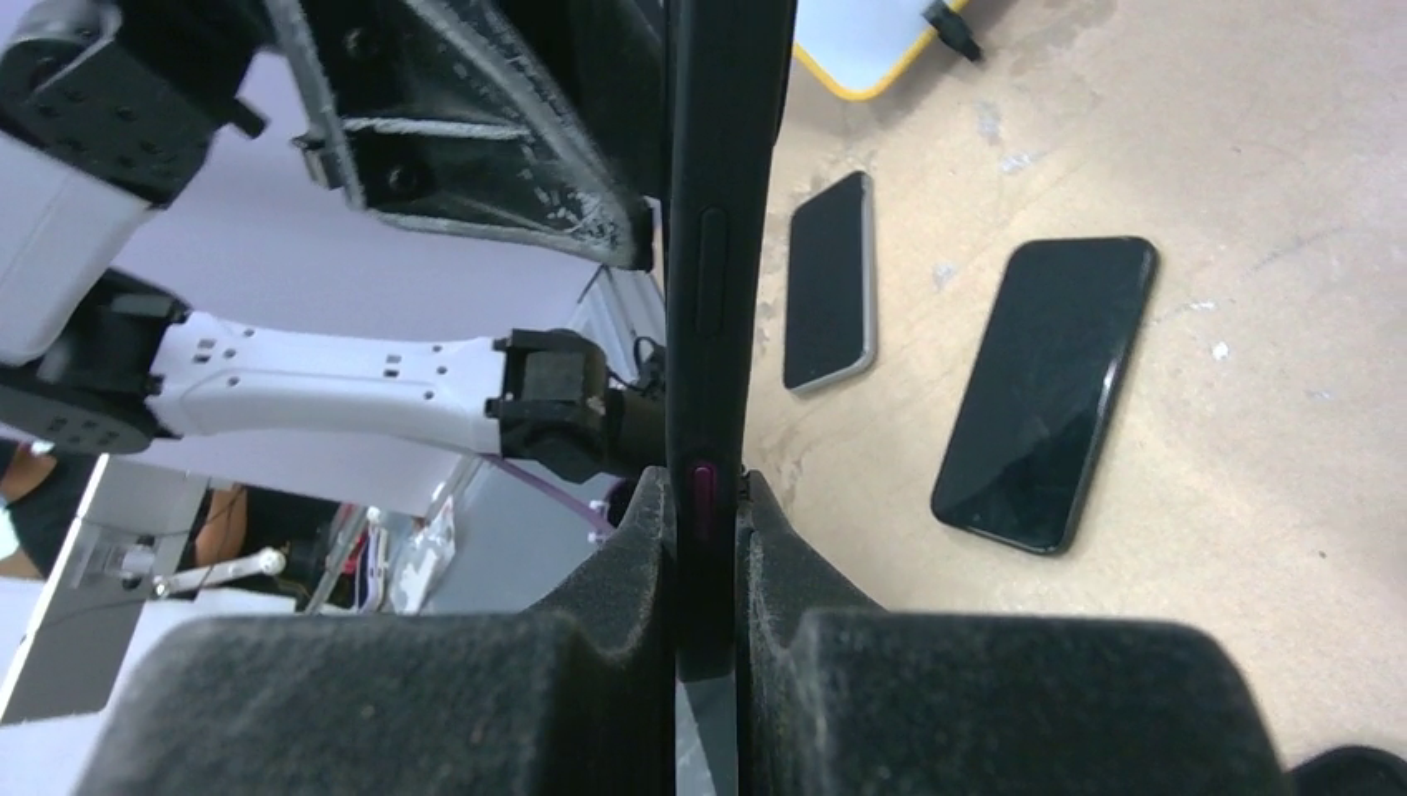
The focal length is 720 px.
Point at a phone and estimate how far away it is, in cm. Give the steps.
Location: (1077, 282)
Edges: (995, 538), (1089, 240)
Apparent span = sqrt((1089 - 995)^2 + (538 - 240)^2) = 312 px
Physical span ≈ 14.4 cm
Depth = focal length * physical span / apparent span = 720 * 14.4 / 312 = 33.2 cm
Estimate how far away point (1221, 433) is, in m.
0.271
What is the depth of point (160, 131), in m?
0.240
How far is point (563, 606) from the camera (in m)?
0.080
